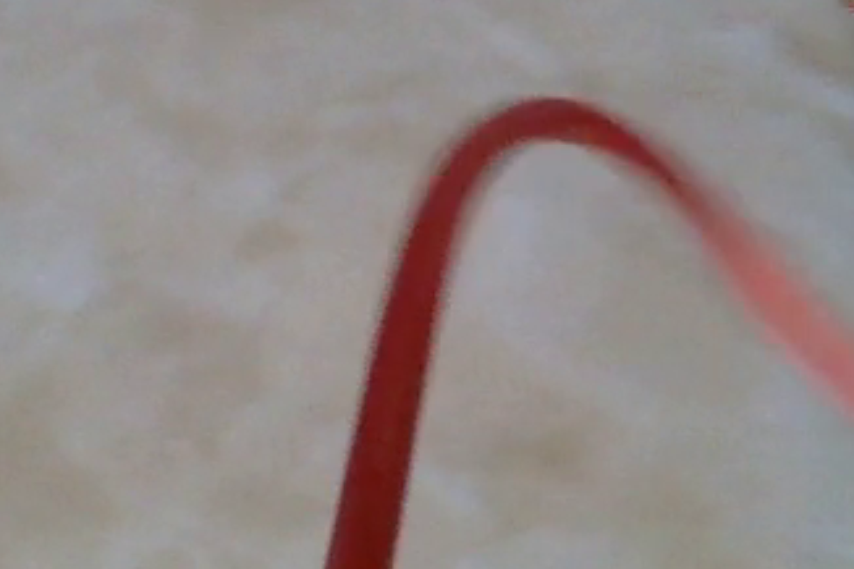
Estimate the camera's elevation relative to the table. about 7.6 in
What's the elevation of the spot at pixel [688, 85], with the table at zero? about 0.0 in
